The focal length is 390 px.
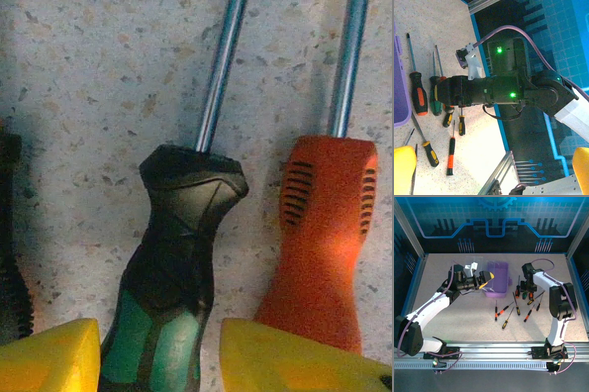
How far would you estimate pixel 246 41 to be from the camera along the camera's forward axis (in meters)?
0.103

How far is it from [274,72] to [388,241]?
0.196 feet

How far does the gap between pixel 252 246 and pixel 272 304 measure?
0.019 meters

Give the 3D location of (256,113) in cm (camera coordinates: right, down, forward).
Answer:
(1.6, -2.3, 10.8)

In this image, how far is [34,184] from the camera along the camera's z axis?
0.356 feet

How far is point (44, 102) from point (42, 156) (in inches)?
0.59

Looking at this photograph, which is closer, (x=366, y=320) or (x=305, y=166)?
(x=305, y=166)

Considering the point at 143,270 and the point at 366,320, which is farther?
the point at 366,320

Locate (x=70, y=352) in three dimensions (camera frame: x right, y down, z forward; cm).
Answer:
(-2.3, 2.9, 7.0)

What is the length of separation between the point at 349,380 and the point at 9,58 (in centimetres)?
10.6

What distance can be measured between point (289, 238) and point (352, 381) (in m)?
0.042

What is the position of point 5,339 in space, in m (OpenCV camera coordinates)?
(-0.049, 0.037, 0.094)

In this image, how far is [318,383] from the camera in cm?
7.4

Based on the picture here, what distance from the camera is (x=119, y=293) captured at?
0.098m

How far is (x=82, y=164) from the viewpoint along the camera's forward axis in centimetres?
10.8

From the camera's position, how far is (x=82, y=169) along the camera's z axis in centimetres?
10.8

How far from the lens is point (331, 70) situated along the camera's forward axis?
10.7cm

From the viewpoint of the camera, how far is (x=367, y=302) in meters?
0.124

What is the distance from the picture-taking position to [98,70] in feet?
0.335

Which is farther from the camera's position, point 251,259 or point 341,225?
point 251,259

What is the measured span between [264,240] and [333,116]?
39 millimetres
